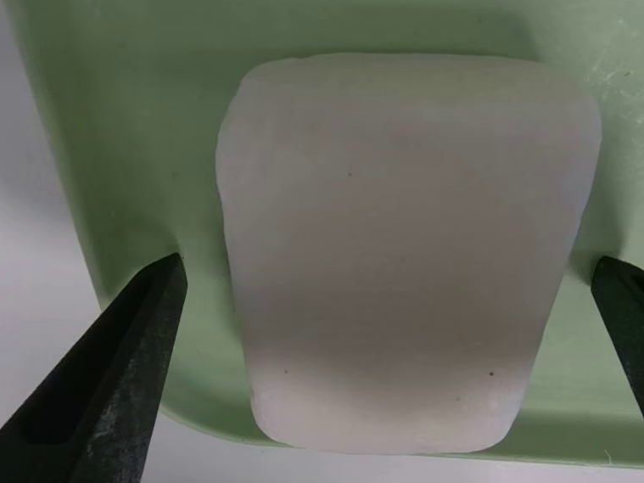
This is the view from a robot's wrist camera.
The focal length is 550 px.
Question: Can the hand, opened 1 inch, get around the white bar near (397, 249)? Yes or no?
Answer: no

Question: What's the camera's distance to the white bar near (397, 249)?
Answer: 9 centimeters

